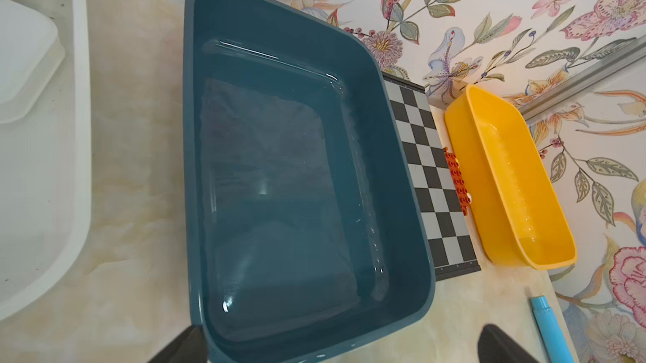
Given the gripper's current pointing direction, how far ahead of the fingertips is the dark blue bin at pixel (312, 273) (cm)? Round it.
17 cm

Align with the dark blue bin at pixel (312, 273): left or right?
Left

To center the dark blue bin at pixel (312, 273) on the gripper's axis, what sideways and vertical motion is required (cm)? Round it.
3 cm to the left, 13 cm down

